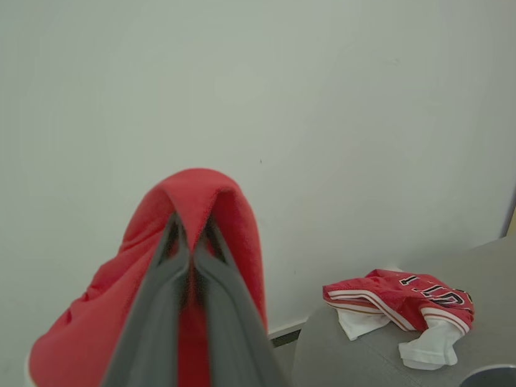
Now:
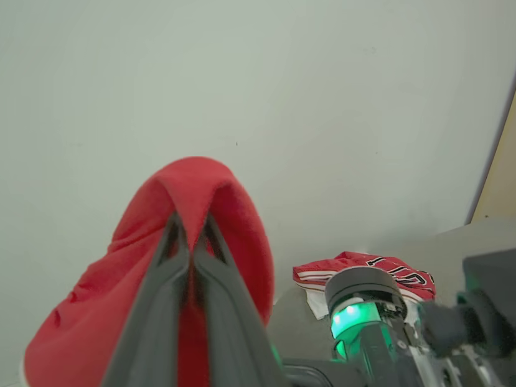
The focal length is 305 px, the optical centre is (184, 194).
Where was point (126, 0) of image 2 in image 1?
[151, 29]
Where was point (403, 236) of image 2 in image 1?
[435, 249]
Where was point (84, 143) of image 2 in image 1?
[112, 166]
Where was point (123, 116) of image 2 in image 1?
[149, 139]
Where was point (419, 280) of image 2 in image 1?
[457, 300]
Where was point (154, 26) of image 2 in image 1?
[177, 52]
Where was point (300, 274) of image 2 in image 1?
[330, 293]
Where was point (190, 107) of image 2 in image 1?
[214, 128]
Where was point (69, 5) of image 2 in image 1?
[98, 37]
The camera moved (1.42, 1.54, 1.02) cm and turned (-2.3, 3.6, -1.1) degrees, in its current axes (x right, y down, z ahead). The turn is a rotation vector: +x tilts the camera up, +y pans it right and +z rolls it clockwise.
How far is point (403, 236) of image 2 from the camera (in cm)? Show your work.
Match in image 1: (435, 249)
Lens distortion: too large to triangulate
Depth ~ 118.7 cm
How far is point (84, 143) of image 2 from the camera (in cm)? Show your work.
Match in image 1: (112, 166)
Lens distortion: small
Corrected for the turn = (112, 166) rotated by (2.3, -3.6, 1.1) degrees = (92, 151)
Shift in x = 92 - 84 = 8 px, too small to triangulate
Depth ~ 58.8 cm
